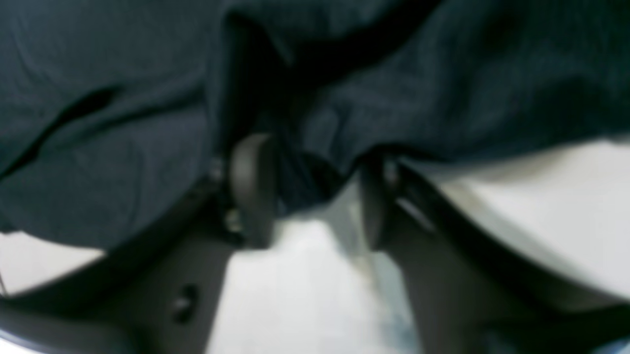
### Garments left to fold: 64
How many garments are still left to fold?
64 garments

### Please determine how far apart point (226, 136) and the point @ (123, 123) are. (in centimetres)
I get 10 centimeters.

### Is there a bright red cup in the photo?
No, there isn't.

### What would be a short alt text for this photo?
Dark fabric bunched up on a white surface

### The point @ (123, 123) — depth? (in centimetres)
About 17 centimeters.

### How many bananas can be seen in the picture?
None

